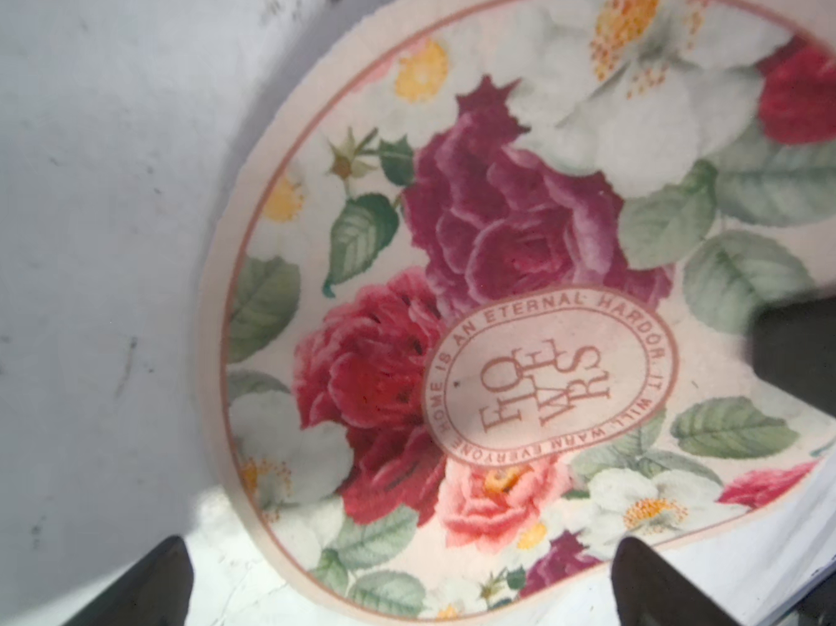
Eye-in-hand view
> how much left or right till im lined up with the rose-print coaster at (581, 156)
3.7 centimeters right
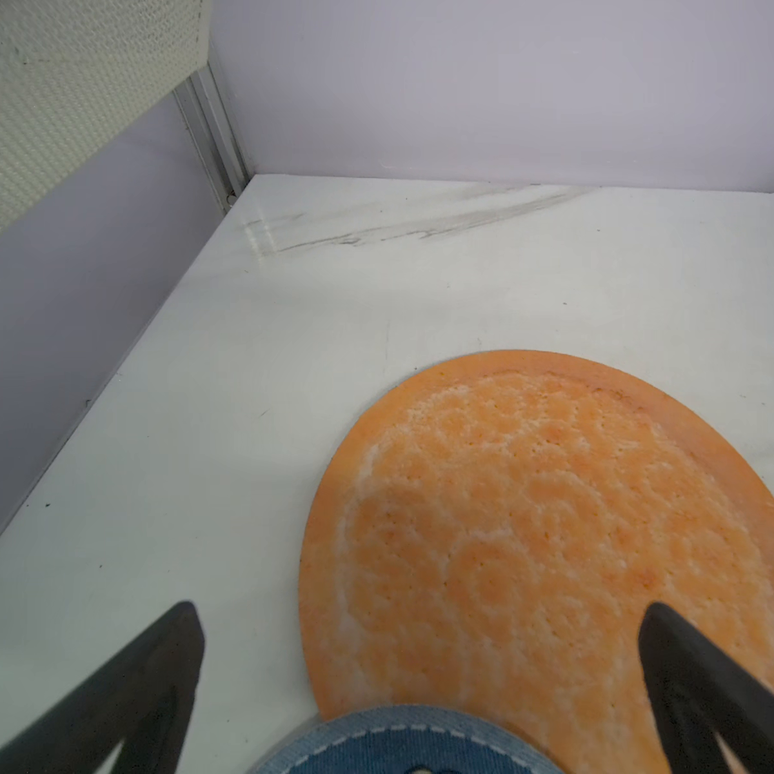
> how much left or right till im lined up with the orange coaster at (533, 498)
4.8 centimeters right
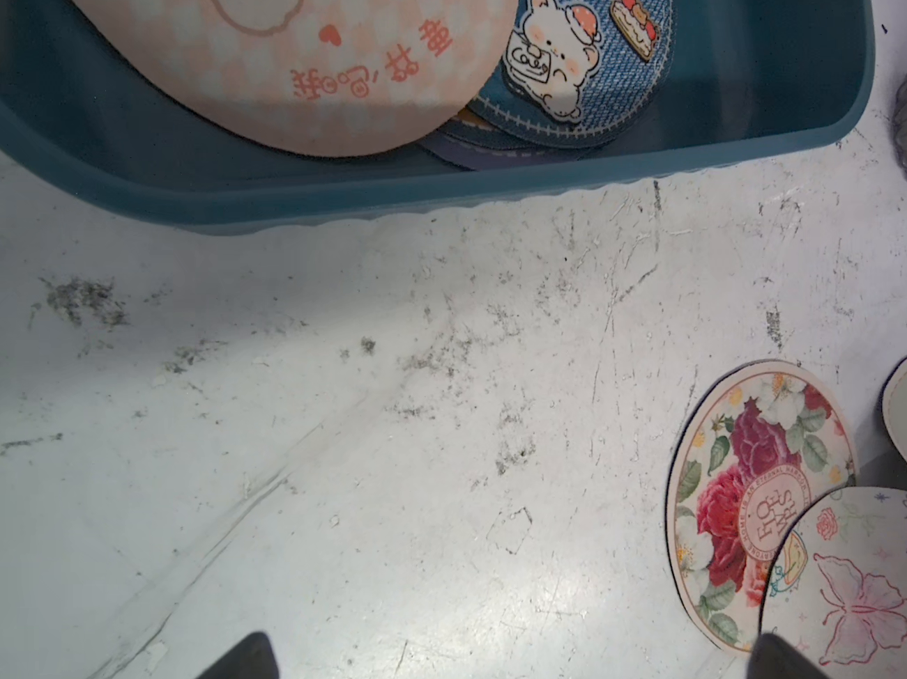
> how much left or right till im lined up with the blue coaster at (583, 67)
3.0 centimeters right
